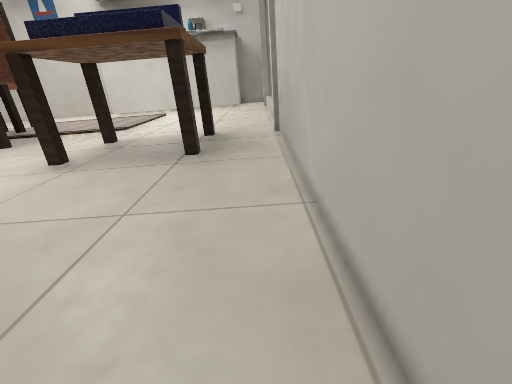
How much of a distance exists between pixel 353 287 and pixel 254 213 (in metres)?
0.287

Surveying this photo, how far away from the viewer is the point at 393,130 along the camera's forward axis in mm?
247

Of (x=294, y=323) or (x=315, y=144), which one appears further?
(x=315, y=144)

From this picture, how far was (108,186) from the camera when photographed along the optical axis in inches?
33.95

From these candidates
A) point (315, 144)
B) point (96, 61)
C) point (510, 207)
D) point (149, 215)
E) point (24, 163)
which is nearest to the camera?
point (510, 207)

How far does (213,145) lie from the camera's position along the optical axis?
52.87 inches

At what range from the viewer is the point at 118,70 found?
12.107ft

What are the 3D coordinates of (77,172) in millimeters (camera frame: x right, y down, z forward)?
(-727, -79, 1055)

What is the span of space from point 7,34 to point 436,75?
8.856ft

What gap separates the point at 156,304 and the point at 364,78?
1.319 feet

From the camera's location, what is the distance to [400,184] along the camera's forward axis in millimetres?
242

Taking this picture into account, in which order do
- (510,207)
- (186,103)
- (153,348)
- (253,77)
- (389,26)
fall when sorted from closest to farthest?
(510,207)
(389,26)
(153,348)
(186,103)
(253,77)

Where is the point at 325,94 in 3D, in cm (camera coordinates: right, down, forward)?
(12.9, -18.1, 48.0)

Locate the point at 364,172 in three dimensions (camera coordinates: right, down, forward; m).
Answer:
(0.136, -0.024, 0.324)

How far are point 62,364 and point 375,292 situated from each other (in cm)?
37.4

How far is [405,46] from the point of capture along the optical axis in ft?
0.716

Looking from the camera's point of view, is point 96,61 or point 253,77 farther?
point 253,77

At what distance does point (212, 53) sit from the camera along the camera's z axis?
361.1 cm

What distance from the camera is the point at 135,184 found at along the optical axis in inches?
33.87

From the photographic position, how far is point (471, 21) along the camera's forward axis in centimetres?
15.1

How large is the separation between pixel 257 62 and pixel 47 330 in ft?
13.931

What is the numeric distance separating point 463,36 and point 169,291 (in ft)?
1.387

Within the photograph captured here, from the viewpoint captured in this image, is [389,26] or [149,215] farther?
[149,215]
